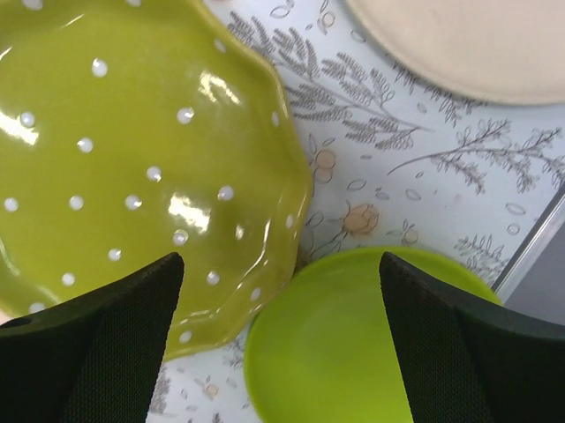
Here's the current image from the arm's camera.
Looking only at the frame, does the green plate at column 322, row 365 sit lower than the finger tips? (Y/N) Y.
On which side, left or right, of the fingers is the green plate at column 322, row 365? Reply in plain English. Going by the photo, right.
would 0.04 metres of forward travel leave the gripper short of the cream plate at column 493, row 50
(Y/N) Y
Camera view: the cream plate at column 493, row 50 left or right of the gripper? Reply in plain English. From what I can see, right.
